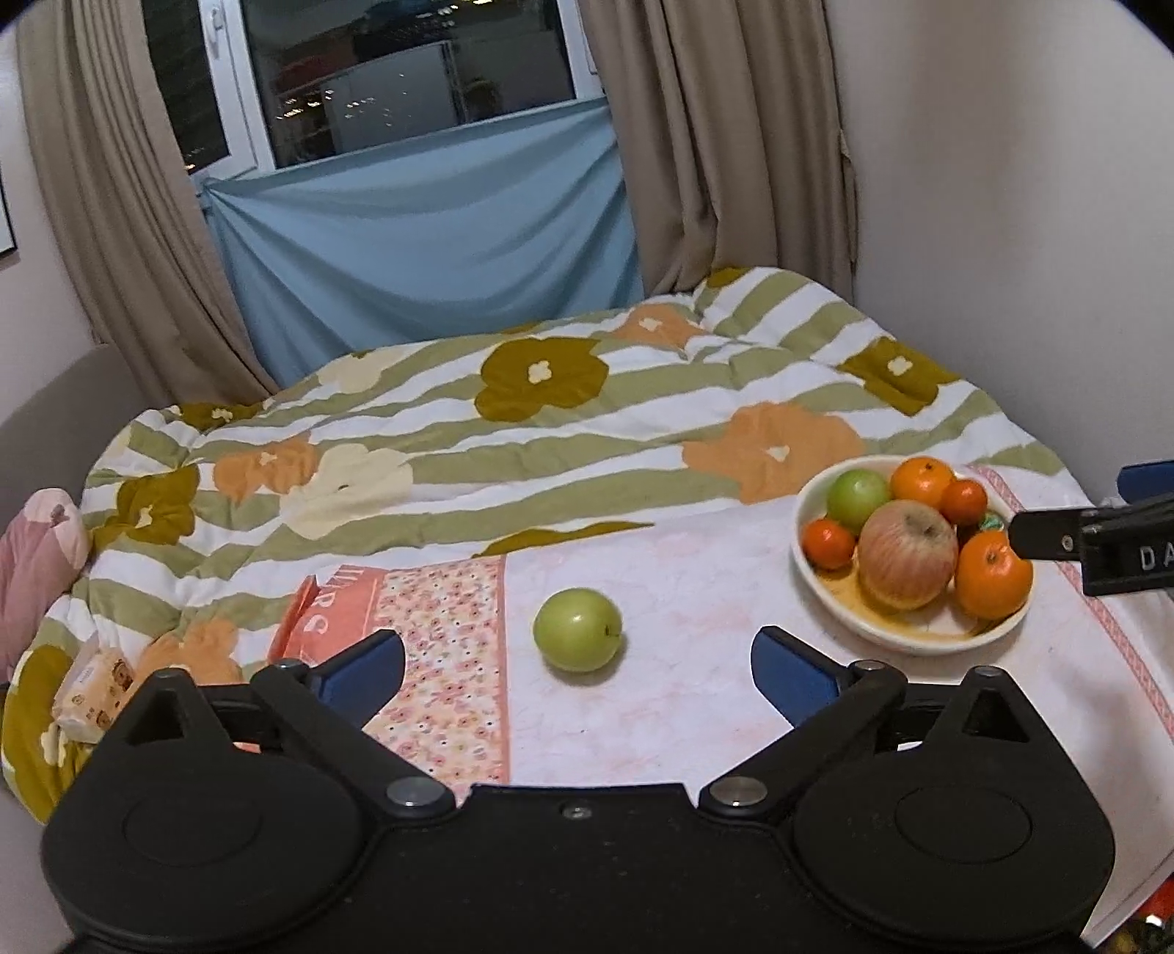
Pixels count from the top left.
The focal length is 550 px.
Does a 5 inches opening suffice to grasp the green apple at x=577, y=624 across its width?
Answer:
Yes.
Compute the norm of the vector from the striped quilt at x=711, y=398 to the green apple at x=577, y=624. No need to be exact.
Answer:
Somewhere around 26 inches.
Can you see whether the striped quilt or the green apple at x=577, y=624 is farther from the camera?
Answer:
Looks like the striped quilt.
